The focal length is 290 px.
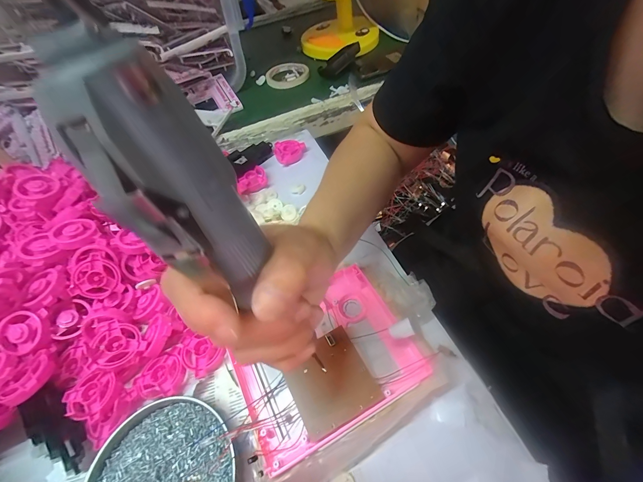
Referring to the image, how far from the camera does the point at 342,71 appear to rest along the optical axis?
656 millimetres

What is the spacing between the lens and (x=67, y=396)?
302 millimetres

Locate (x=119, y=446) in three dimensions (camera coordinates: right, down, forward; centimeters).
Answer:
(-19.4, 19.7, 28.1)

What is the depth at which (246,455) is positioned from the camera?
27.9 centimetres

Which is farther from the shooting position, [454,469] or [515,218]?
[454,469]

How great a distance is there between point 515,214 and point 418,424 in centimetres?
20.9

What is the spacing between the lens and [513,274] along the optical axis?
0.818ft

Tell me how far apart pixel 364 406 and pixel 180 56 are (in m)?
0.707

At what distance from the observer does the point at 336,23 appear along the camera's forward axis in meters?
0.752

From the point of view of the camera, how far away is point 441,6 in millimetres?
253

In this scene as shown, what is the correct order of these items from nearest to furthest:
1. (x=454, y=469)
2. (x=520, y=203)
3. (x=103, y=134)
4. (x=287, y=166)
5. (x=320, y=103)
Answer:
(x=103, y=134)
(x=520, y=203)
(x=454, y=469)
(x=287, y=166)
(x=320, y=103)

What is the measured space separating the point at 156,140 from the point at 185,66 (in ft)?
2.236

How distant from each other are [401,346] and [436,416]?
0.234 ft

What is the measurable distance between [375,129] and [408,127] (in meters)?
0.041

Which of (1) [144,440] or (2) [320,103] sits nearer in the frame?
(1) [144,440]

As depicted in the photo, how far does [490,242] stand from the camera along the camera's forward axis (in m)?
0.260

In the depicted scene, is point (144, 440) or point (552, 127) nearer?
point (552, 127)

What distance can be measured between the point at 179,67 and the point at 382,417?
0.739 m

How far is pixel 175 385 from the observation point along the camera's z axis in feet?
0.998

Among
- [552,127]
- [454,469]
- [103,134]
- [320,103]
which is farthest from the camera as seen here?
[320,103]

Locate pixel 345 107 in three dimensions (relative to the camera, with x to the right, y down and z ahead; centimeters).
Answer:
(4.6, -26.0, 56.9)

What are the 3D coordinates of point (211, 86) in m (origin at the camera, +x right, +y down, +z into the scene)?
(-0.244, -0.343, 0.650)

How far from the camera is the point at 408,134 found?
0.321 meters
